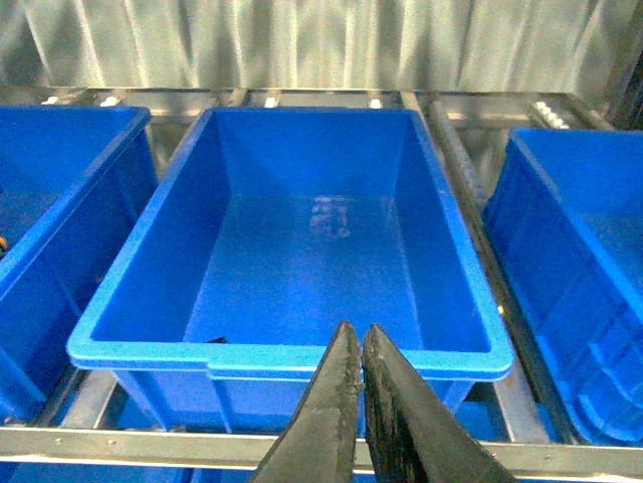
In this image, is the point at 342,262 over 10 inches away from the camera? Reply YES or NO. YES
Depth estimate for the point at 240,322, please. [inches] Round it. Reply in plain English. About 21 inches from the camera.
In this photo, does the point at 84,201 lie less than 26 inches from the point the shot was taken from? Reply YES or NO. YES
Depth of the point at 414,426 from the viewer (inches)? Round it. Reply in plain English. About 3 inches from the camera.
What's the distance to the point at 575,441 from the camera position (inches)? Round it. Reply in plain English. Approximately 16 inches.
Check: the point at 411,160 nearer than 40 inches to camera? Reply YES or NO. YES
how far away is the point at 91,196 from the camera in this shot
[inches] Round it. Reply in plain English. It's about 20 inches away.
